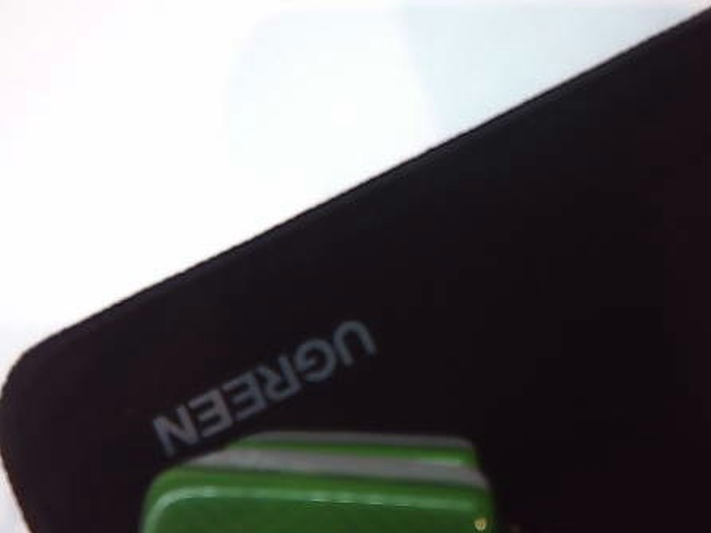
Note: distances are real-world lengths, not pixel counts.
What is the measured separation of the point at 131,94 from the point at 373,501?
0.09 metres

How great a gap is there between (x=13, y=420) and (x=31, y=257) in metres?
0.03

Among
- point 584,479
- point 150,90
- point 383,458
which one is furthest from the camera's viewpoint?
point 150,90

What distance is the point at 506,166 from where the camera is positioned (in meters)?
0.11

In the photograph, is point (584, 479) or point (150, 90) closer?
point (584, 479)

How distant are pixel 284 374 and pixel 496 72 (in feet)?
0.20

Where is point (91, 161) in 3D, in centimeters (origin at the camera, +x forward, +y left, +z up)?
(12.7, 4.4, 1.8)

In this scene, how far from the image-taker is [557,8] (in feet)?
0.39

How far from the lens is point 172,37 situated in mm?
128

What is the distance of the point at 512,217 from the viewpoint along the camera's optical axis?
0.11 meters

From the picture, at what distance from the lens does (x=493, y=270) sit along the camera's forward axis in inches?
4.42

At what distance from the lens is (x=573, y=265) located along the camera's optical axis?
111 millimetres

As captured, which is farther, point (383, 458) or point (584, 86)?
point (584, 86)

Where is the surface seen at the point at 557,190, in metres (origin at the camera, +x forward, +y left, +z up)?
(0.113, -0.032, 0.012)

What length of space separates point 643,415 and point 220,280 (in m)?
0.07

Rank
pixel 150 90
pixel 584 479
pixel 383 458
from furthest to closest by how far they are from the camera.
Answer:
pixel 150 90 → pixel 584 479 → pixel 383 458

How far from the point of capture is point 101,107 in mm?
128

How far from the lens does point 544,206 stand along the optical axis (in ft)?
0.37

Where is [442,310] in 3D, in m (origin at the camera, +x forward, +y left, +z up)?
(0.112, -0.014, -0.007)

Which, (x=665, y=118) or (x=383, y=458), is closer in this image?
(x=383, y=458)

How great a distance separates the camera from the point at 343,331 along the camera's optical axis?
0.11 m

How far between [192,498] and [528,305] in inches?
2.46

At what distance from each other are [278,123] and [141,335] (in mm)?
41
